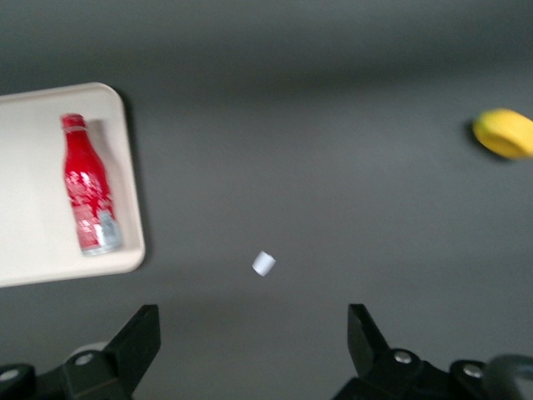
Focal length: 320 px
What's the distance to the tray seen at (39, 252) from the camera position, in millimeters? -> 477
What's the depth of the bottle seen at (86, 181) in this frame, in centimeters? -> 42.8
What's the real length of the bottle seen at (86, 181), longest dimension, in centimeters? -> 19.6
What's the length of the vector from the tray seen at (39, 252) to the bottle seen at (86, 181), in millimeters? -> 151
